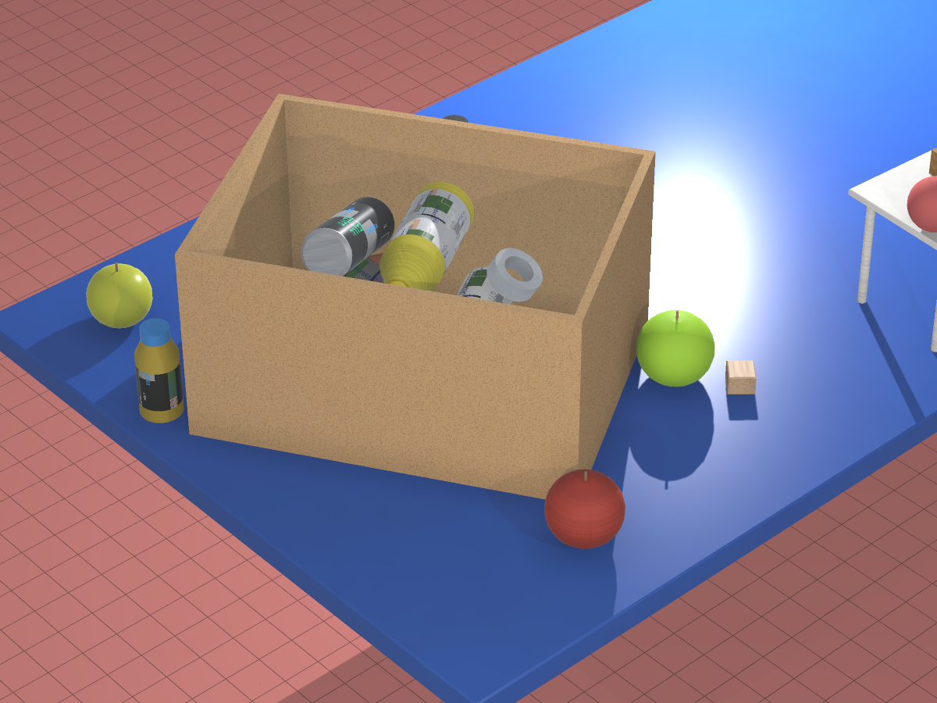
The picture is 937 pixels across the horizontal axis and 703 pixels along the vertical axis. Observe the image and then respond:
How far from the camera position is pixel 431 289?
273.3cm

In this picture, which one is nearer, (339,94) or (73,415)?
(73,415)

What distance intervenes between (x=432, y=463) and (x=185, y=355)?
26.4 centimetres

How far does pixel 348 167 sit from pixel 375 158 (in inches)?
1.32

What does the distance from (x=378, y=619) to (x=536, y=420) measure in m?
0.248

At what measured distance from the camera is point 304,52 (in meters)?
4.903

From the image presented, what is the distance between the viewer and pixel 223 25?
16.336ft

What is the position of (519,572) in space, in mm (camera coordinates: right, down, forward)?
(48, 207, 2610)

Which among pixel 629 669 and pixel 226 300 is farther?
pixel 629 669

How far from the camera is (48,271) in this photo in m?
4.375

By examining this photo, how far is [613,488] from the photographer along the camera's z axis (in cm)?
261.0

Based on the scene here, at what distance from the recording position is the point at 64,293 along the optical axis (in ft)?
9.738

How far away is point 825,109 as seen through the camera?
325.6 cm

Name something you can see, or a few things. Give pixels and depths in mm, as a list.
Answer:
- bottle (427, 237): 2732 mm

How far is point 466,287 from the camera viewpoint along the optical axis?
8.957 feet

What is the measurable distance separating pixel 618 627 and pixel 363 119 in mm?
618

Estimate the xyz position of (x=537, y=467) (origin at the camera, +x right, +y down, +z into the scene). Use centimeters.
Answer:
(6.7, 11.2, 267.3)

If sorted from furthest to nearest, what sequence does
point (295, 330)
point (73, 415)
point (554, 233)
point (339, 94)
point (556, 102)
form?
point (339, 94), point (73, 415), point (556, 102), point (554, 233), point (295, 330)
